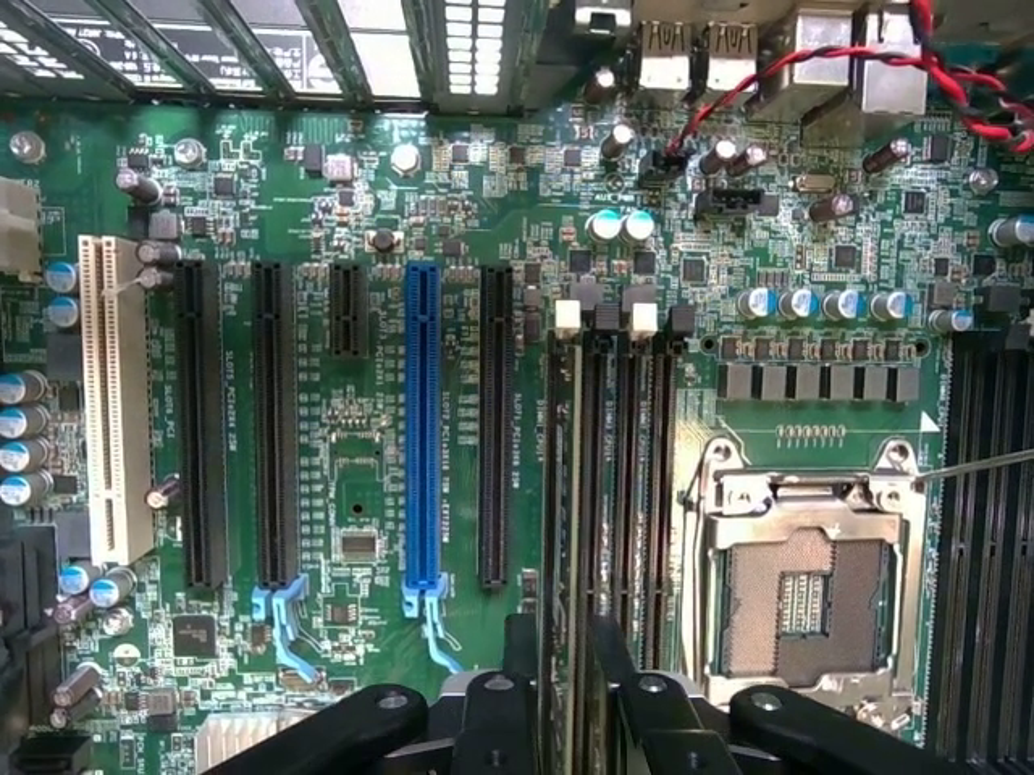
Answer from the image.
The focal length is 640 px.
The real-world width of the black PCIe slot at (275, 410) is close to one centimetre.
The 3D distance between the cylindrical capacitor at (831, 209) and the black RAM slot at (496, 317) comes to ten centimetres.
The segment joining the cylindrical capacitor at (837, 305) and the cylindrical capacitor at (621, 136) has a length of eight centimetres.
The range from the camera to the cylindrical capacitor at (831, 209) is eighteen centimetres.
